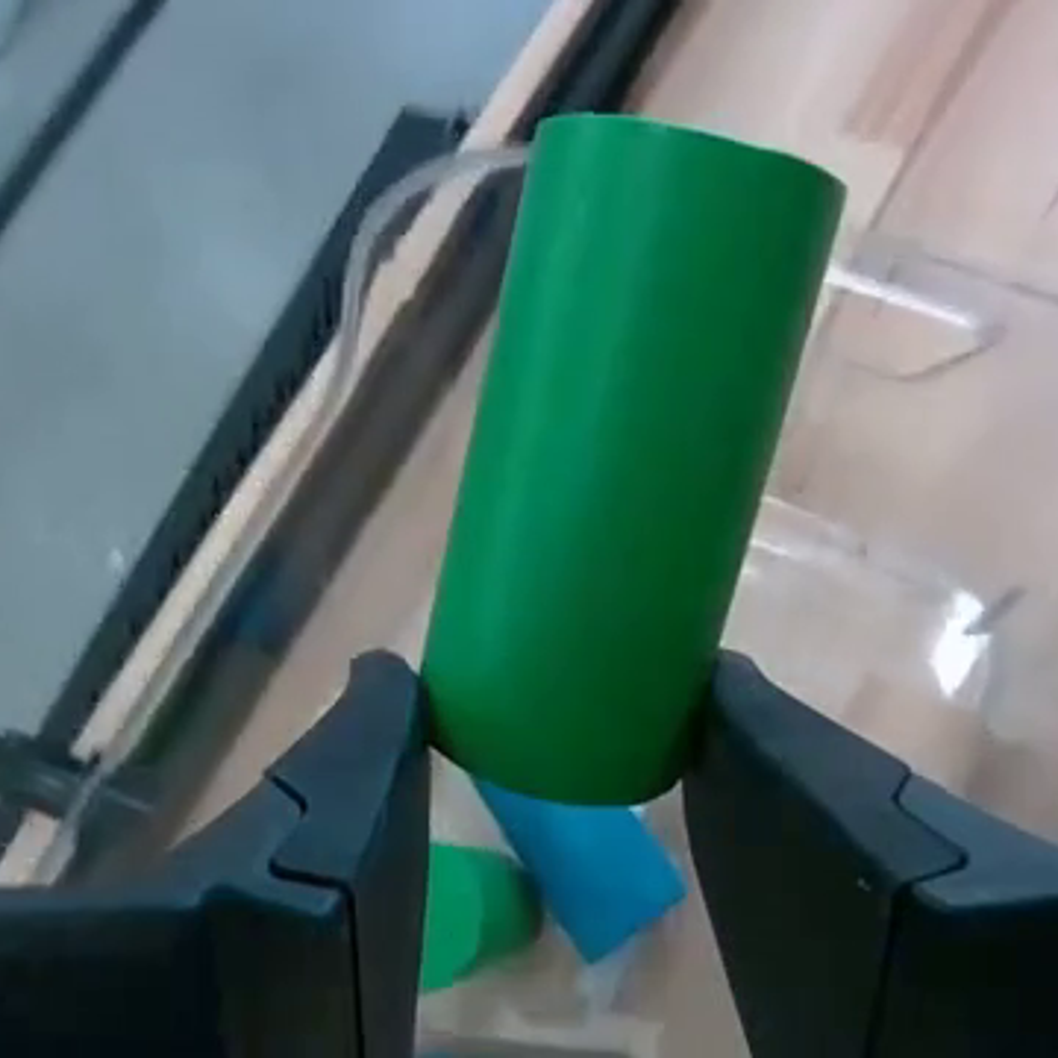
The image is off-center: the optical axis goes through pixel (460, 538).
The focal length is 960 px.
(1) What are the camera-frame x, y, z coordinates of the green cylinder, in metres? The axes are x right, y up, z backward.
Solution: (0.015, 0.008, -0.083)
